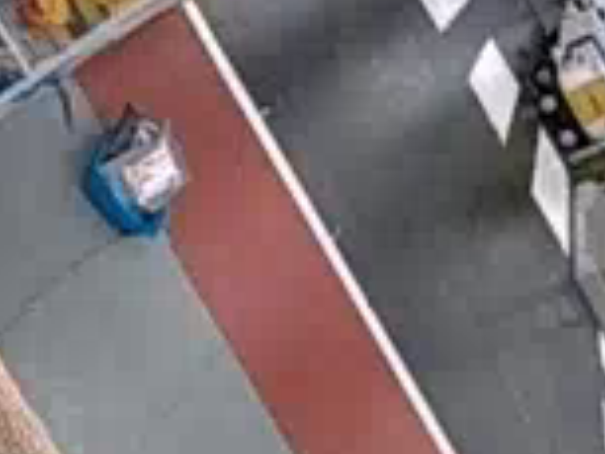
what depth is the spot at pixel (x=401, y=444) at
[feet]
approximately 9.6 feet
Which is closest to the camera between the spot at pixel (x=215, y=112) and the spot at pixel (x=429, y=163)?
the spot at pixel (x=215, y=112)
The spot at pixel (x=365, y=41): more than 9 feet from the lens or not? Answer yes or no.
yes
distance camera the spot at pixel (x=255, y=163)
[feet]
approximately 9.5 feet
Distance between the spot at pixel (x=255, y=163) and the spot at pixel (x=401, y=444) please
[feet]
approximately 3.3 feet
what is distance between the spot at pixel (x=215, y=112) and the spot at pixel (x=104, y=92)
[feet]
approximately 1.9 feet
Give me the direct distance from the spot at pixel (x=429, y=163) to the spot at pixel (x=365, y=41). [feet]
approximately 2.4 feet
the spot at pixel (x=104, y=92) further than 3 feet from cam
Answer yes or no.
yes
